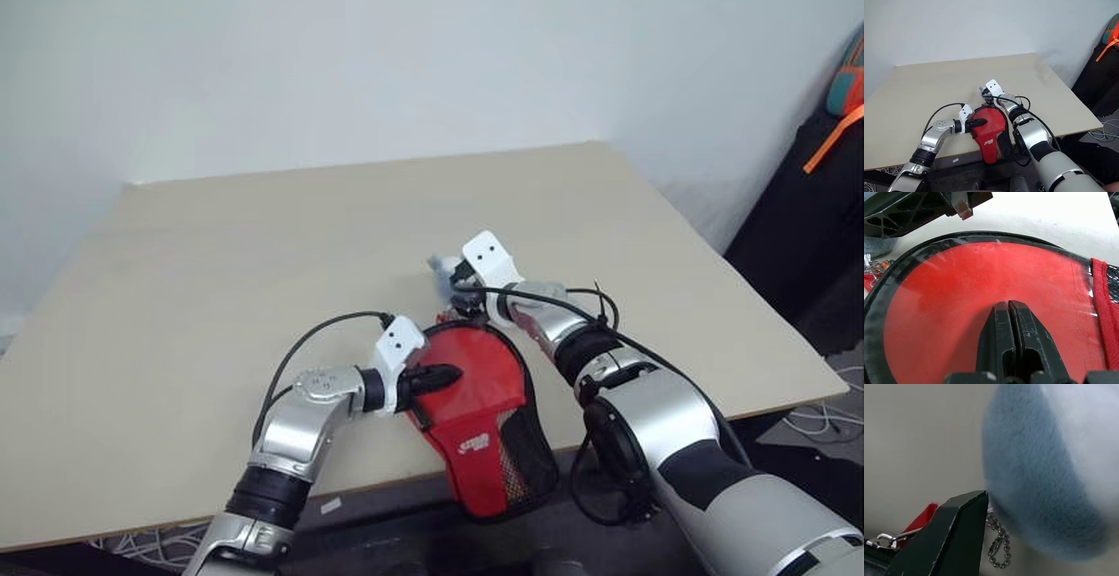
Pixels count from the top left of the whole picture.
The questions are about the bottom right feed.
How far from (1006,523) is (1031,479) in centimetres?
2.2

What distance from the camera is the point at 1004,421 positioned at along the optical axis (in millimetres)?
90

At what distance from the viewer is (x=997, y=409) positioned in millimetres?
94

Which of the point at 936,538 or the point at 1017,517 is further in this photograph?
the point at 1017,517

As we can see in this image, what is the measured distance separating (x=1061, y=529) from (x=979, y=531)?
2.4cm

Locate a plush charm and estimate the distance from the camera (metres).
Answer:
(1077, 452), 0.079 metres

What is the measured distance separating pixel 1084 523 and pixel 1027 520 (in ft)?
0.055

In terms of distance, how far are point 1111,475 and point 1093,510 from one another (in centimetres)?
1.1

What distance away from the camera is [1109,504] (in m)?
0.083

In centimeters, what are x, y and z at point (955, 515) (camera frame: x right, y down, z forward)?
(-0.8, 0.9, 7.7)

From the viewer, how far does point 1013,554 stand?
13.4cm

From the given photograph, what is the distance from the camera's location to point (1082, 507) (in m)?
0.082

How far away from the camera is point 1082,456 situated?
8.0cm

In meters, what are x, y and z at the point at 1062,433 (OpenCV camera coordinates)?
(0.019, -0.012, 0.080)

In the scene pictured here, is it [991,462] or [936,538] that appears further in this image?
[991,462]

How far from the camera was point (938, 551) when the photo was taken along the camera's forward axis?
0.067 meters

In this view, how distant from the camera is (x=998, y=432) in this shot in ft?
0.301

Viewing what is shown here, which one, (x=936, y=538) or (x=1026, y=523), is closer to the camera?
(x=936, y=538)
